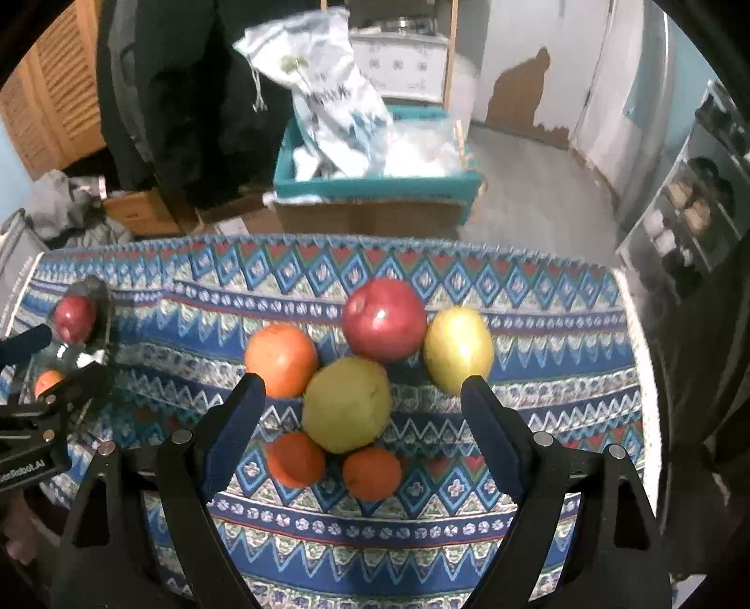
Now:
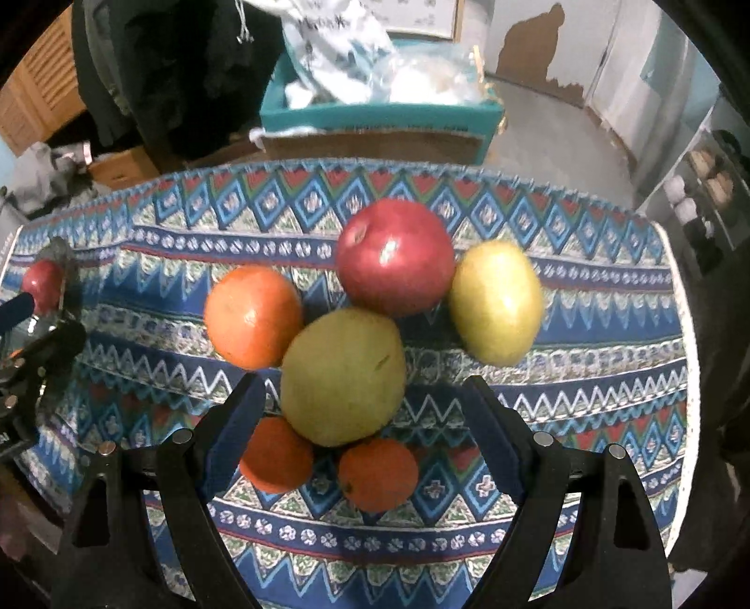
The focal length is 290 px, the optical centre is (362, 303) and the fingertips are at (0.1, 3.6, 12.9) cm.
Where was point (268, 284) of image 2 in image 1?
[294, 338]
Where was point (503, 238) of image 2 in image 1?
[470, 299]
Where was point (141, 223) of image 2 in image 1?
[180, 278]
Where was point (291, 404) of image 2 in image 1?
[310, 424]
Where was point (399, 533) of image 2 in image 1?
[388, 523]
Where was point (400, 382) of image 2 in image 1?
[388, 409]
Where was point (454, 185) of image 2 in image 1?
[432, 258]
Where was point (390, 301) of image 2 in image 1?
[380, 352]
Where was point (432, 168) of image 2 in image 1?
[416, 245]
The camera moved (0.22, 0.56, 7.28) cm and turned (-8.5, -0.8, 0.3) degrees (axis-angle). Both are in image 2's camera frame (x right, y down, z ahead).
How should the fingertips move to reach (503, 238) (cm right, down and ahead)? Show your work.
Same point in image 1: (470, 299)
Lens distortion: too large to triangulate
Estimated depth ≈ 21.3 cm
Right of the camera ≈ 11.5 cm
Down from the camera ≈ -5.3 cm
From the fingertips = (right, down, depth) - fingertips = (11.5, -5.3, 21.3) - (0.1, 3.6, 12.9) = (11.4, -8.9, 8.4) cm
Is that point where the fingertips would close? no
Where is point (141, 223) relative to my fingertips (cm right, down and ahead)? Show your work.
Same point in image 1: (180, 278)
Lens distortion: too large to triangulate
Estimated depth ≈ 20.2 cm
Right of the camera ≈ -20.5 cm
Down from the camera ≈ -7.4 cm
From the fingertips = (right, down, depth) - fingertips = (-20.5, -7.4, 20.2) - (0.1, 3.6, 12.9) = (-20.6, -11.0, 7.3) cm
Is that point where the fingertips would close? no
